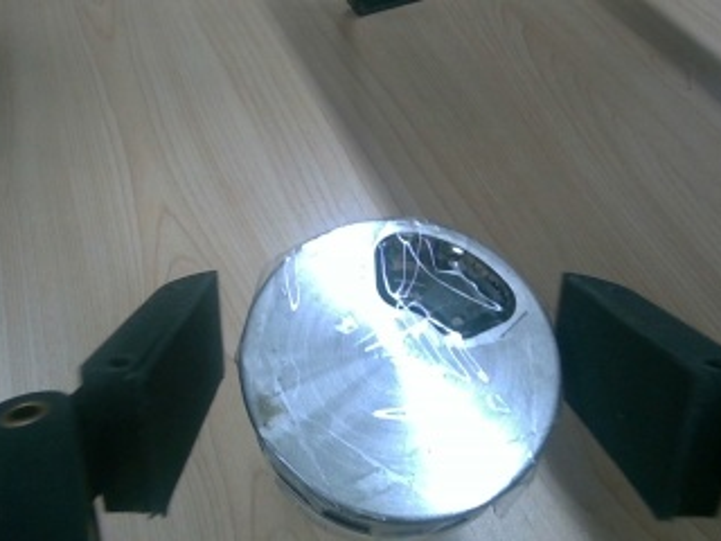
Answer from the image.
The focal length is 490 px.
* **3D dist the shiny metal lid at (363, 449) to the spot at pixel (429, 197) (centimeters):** 25.3
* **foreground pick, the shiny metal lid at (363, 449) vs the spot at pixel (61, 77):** shiny metal lid at (363, 449)
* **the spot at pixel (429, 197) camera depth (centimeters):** 32.0
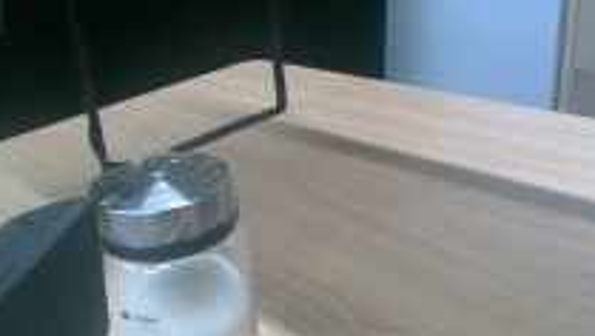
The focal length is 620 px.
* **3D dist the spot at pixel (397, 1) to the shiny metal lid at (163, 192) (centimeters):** 199.9
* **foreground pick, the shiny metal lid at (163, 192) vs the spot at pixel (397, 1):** shiny metal lid at (163, 192)
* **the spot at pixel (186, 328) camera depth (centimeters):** 29.6
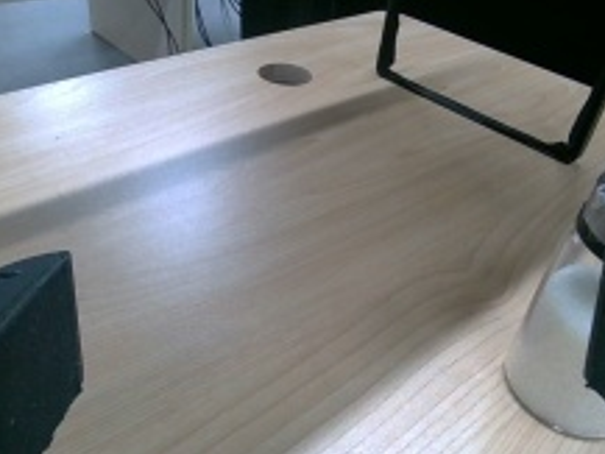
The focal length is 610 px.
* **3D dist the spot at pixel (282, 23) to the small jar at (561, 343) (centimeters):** 164.2
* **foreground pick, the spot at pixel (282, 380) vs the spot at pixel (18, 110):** spot at pixel (282, 380)
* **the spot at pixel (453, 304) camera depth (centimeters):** 36.3
